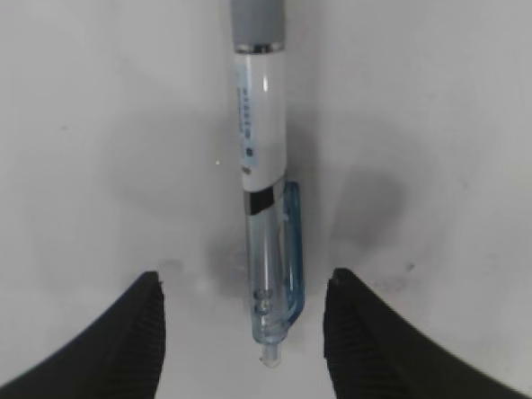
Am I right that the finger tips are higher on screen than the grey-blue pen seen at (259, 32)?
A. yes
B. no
B
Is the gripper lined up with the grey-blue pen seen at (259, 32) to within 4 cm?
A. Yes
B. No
B
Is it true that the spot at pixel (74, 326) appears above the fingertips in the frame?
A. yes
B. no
B
